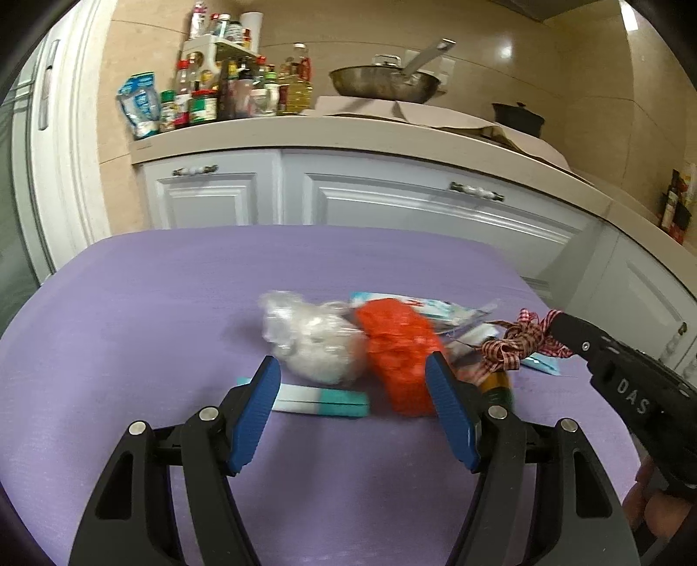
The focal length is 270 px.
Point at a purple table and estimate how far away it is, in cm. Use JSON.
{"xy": [131, 327], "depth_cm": 19.2}
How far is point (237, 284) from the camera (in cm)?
26.6
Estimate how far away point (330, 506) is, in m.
0.110
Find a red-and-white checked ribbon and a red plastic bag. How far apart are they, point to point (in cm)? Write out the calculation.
Red-and-white checked ribbon: pixel (519, 340), depth ~ 15.2 cm
Red plastic bag: pixel (399, 357), depth ~ 15.2 cm
Offset in the image plane ~ 8.4 cm
Depth offset = 15.2 - 15.2 = 0.0 cm
Distance = sqrt(offset in the image plane**2 + depth offset**2) = sqrt(8.4**2 + 0.0**2) = 8.4 cm
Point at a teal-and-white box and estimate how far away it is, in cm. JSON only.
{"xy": [323, 401], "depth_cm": 15.7}
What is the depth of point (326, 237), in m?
0.374
